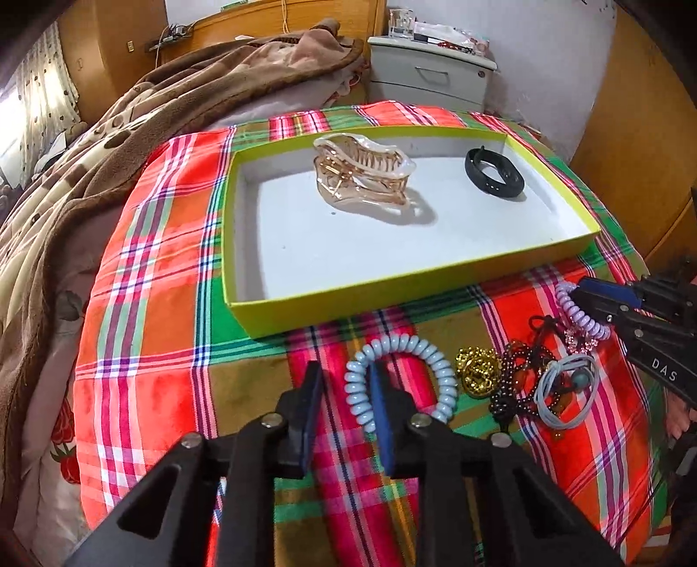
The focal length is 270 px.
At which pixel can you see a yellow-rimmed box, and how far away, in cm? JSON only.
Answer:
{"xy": [414, 286], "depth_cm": 12.7}

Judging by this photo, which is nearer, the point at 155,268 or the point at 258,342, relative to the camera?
the point at 258,342

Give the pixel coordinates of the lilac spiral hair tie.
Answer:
(580, 314)

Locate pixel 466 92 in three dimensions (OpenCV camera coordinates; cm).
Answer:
(38.5, -65.4, 59.2)

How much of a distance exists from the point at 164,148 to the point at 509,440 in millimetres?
411

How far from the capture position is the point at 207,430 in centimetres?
10.8

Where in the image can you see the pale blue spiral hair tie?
(436, 362)

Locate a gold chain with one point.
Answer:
[477,371]

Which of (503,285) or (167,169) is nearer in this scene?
(503,285)

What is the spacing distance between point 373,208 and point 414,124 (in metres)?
0.161

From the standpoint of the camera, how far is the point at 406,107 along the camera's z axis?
0.283 m

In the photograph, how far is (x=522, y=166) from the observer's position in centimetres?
21.1

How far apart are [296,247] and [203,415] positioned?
0.366 ft

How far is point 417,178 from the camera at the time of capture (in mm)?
202

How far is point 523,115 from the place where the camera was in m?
0.775

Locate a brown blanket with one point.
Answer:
[131, 131]

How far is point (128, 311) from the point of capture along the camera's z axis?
0.459ft

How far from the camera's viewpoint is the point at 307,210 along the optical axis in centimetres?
18.1

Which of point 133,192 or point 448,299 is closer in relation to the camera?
point 448,299

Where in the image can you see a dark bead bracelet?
(514, 384)

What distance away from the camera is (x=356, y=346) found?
132 millimetres

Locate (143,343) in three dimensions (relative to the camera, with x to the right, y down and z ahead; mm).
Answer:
(-124, 27, 129)

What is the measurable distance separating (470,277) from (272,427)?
12.2 centimetres
